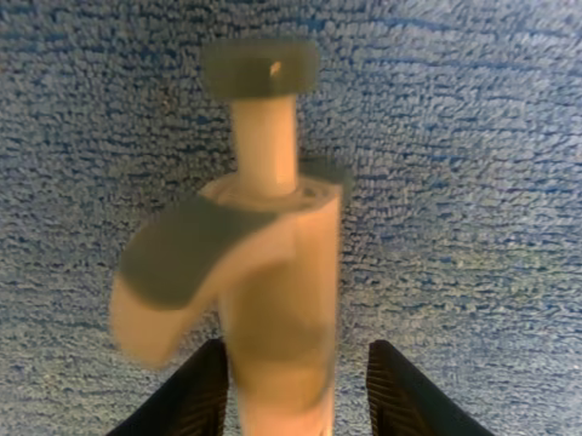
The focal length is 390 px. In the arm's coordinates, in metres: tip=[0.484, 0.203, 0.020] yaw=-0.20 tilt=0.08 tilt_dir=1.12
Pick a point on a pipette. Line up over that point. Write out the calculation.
Pipette: pixel (277, 302)
Going straight down, the gripper lands at: (288, 363)
Offset right in the picture: about -0.003 m
Offset up in the picture: about 0.018 m
Picture right, in the arm's axes = (cos(yaw), sin(yaw)) = (cos(-0.20), sin(-0.20)) = (0.980, -0.199)
Picture up, in the arm's axes = (-sin(yaw), cos(yaw)) = (0.199, 0.980)
Move = offset right * picture right + offset up * picture up = -0.003 * (0.980, -0.199) + 0.018 * (0.199, 0.980) = (0.001, 0.018) m
Target = tip + move = (0.484, 0.203) + (0.001, 0.018) = (0.485, 0.221) m
Distance to move = sqrt(0.001^2 + 0.018^2) = 0.018 m
Lined up to begin with (within 0.02 m)? 0.018 < 0.02, so yes
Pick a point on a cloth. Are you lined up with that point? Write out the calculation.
Cloth: pixel (538, 182)
Going straight down, the gripper lands at: (288, 363)
Offset right in the picture: about 0.064 m
Offset up in the picture: about 0.040 m
Picture right, in the arm's axes = (cos(yaw), sin(yaw)) = (cos(-0.20), sin(-0.20)) = (0.980, -0.199)
Picture up, in the arm's axes = (-sin(yaw), cos(yaw)) = (0.199, 0.980)
Move = offset right * picture right + offset up * picture up = 0.064 * (0.980, -0.199) + 0.040 * (0.199, 0.980) = (0.071, 0.026) m
Target = tip + move = (0.484, 0.203) + (0.071, 0.026) = (0.555, 0.229) m
Distance to move = sqrt(0.071^2 + 0.026^2) = 0.076 m
Lined up (within 0.02 m)? 0.076 >= 0.02, so no
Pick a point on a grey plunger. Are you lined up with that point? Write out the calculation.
Grey plunger: pixel (261, 67)
Going straight down, the gripper lands at: (288, 363)
Offset right in the picture: about -0.005 m
Offset up in the picture: about 0.068 m
Picture right, in the arm's axes = (cos(yaw), sin(yaw)) = (cos(-0.20), sin(-0.20)) = (0.980, -0.199)
Picture up, in the arm's axes = (-sin(yaw), cos(yaw)) = (0.199, 0.980)
Move = offset right * picture right + offset up * picture up = -0.005 * (0.980, -0.199) + 0.068 * (0.199, 0.980) = (0.009, 0.068) m
Target = tip + move = (0.484, 0.203) + (0.009, 0.068) = (0.493, 0.271) m
Distance to move = sqrt(0.009^2 + 0.068^2) = 0.069 m
Lined up (within 0.02 m)? 0.069 >= 0.02, so no
